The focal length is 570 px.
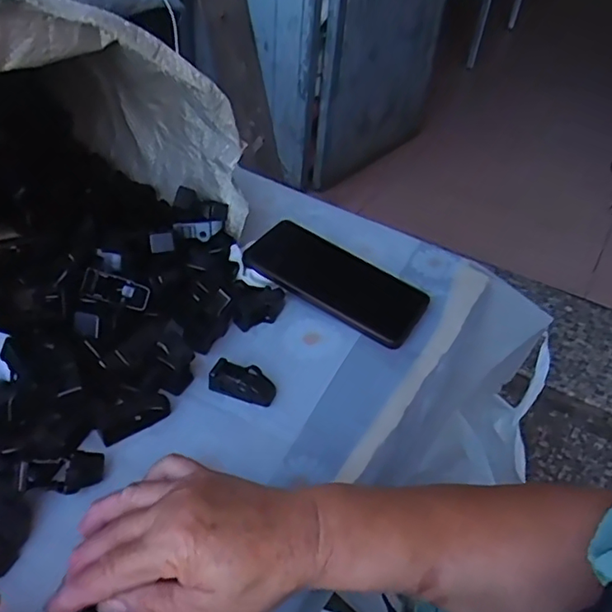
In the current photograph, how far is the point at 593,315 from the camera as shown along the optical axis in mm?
1264

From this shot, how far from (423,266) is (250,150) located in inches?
40.88

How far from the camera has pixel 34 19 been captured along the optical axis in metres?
0.391

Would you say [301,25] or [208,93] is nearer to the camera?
[208,93]

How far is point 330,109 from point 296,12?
24.6 cm

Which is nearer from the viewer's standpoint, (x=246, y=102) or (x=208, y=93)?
(x=208, y=93)

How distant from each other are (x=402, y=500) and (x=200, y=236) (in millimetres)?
305

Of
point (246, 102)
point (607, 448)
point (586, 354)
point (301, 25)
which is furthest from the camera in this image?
point (246, 102)

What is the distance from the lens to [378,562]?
0.308 meters

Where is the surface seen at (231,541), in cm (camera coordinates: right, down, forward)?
(-3.9, 12.2, 29.5)

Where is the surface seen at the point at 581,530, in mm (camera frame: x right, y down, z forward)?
(152, 124, 313)

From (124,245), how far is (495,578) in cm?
37.2

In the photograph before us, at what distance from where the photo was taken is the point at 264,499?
326 millimetres

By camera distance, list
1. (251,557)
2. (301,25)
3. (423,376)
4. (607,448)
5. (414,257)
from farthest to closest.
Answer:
1. (301,25)
2. (607,448)
3. (414,257)
4. (423,376)
5. (251,557)

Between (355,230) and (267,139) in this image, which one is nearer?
(355,230)

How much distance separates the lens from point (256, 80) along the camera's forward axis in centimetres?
141.3

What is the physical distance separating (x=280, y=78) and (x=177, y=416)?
3.836 ft

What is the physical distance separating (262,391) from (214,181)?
9.39 inches

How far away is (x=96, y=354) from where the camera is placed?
0.405 metres

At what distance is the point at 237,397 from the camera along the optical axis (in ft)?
1.418

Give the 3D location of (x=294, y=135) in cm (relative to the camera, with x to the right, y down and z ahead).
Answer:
(-3.1, -43.9, 146.7)

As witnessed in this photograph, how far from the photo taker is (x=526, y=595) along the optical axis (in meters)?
0.305

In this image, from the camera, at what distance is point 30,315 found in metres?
0.426
